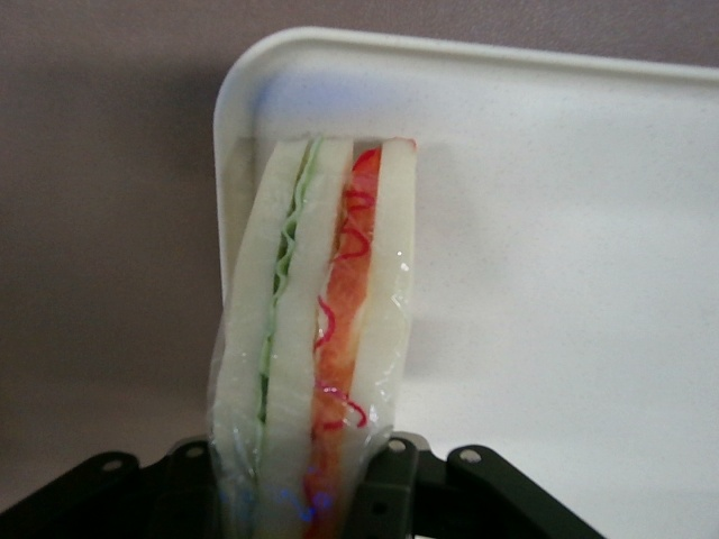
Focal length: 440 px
> distance from camera to the sandwich seen at (316, 326)?
108 mm
> distance from camera to the tray seen at (562, 225)?
171 mm
> distance from camera to the spot at (333, 475)?
98 mm
> distance from camera to the spot at (356, 358)?
107 mm
> distance from camera to the spot at (1, 332)?
207 mm
> distance from camera to the spot at (210, 45)?
151 mm
> What distance is there between the sandwich seen at (316, 326) and the tray seen at (562, 225)?
115 mm
